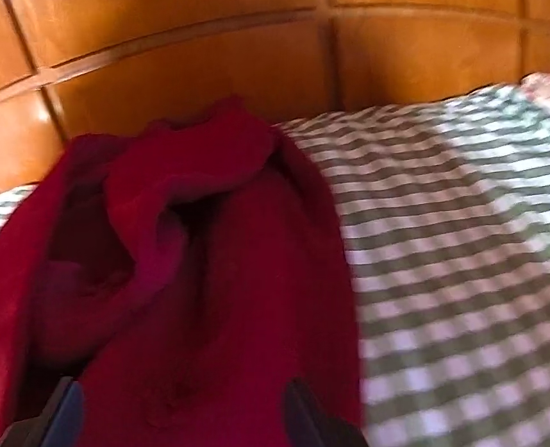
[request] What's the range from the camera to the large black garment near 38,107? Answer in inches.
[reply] Not visible.
[request] How far into the scene is the red garment near 202,372, counting from the camera? Answer in inches.
[reply] Around 6.9 in.
[request] Let me know whether the point at 242,99 is farther from the camera than 32 in. Answer yes or no.
[reply] No.
[request] In this picture, how far from the camera is the point at 429,83? Answer in inches.
[reply] Around 22.9 in.
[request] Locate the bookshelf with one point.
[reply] Can't see any bookshelf.
